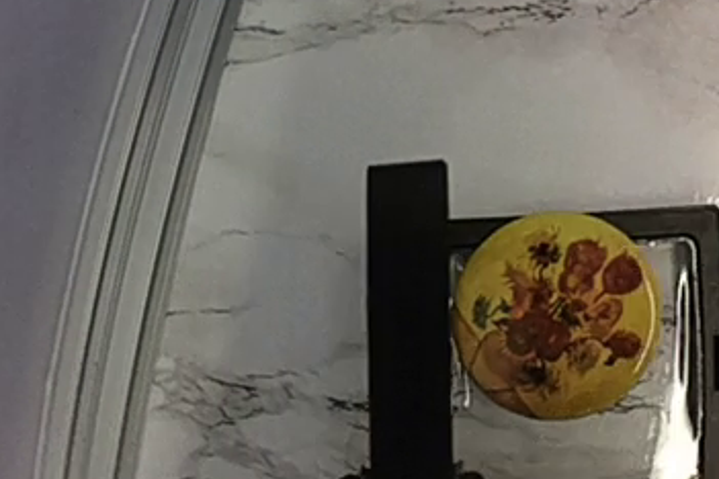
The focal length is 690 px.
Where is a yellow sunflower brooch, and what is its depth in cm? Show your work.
Position in the image: (554, 314)
Edge pixels: (557, 213), (557, 420)
Span in pixels = 420 - 213 = 207 px
Real span: about 4.5 cm
Depth = focal length * real span / span in pixels = 690 * 4.5 / 207 = 15.0 cm
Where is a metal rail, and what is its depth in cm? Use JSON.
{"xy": [148, 256], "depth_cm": 18.2}
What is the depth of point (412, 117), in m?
0.171
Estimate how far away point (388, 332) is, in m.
0.080
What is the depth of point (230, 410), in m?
0.162
